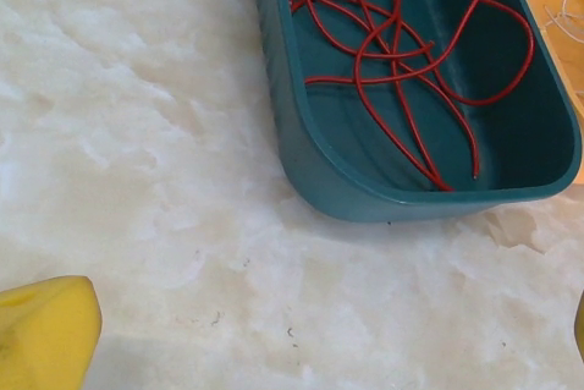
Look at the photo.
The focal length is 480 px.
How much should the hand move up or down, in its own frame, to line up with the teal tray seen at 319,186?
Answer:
The gripper should go 0.046 m down.
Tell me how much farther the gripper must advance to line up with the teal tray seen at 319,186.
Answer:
Something like 0.113 m.
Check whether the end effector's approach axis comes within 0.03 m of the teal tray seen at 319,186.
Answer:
nope
